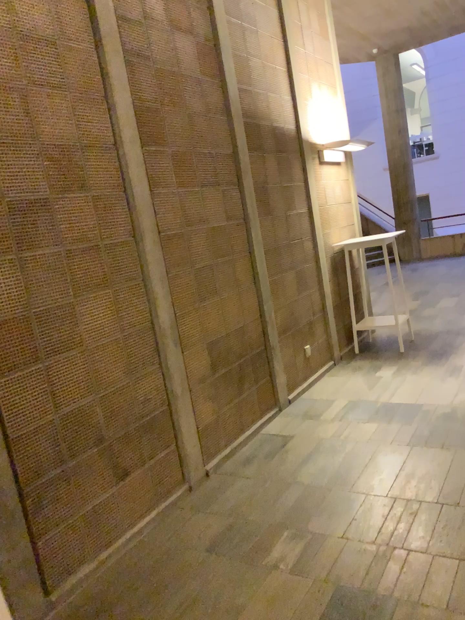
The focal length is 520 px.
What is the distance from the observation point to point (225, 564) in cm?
239

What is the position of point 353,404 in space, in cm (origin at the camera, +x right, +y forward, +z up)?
(95, 402, -79)

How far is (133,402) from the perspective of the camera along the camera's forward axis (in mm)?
2834

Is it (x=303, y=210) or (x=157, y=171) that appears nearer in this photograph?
(x=157, y=171)

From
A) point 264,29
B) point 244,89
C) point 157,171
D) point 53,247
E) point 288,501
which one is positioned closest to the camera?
point 53,247

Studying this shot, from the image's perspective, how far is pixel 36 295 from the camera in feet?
7.73

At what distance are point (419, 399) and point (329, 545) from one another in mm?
1804

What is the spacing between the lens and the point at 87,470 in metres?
2.54

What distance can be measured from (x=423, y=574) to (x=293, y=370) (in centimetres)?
243

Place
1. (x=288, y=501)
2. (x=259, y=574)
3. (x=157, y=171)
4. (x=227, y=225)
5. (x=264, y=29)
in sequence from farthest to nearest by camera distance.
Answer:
(x=264, y=29), (x=227, y=225), (x=157, y=171), (x=288, y=501), (x=259, y=574)

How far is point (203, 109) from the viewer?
360 cm

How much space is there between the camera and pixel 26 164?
2355 millimetres

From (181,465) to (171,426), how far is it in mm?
258

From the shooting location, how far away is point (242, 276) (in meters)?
3.87

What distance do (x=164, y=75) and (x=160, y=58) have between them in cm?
10

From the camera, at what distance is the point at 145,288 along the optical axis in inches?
117

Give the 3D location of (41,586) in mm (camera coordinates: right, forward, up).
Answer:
(-832, 2256, -1237)

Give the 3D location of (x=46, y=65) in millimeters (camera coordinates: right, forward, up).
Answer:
(-891, 2479, 1143)

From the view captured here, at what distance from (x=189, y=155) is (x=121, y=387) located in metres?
1.61

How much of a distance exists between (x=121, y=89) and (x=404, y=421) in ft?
9.08

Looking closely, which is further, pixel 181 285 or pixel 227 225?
pixel 227 225

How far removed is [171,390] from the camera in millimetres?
3105
